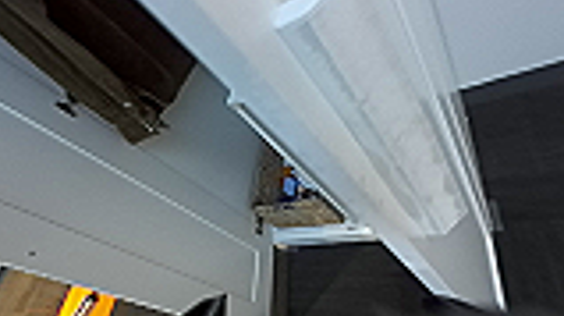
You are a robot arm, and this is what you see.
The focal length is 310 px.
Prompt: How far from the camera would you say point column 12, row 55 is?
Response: Its depth is about 0.669 m.

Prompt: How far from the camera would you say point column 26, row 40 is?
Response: Its depth is about 0.599 m.

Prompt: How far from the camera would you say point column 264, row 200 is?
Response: Its depth is about 1.282 m.

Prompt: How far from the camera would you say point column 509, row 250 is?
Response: Its depth is about 0.872 m.

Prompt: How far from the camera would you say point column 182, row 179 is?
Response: Its depth is about 1.015 m.

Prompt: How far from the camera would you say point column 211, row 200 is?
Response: Its depth is about 1.098 m.

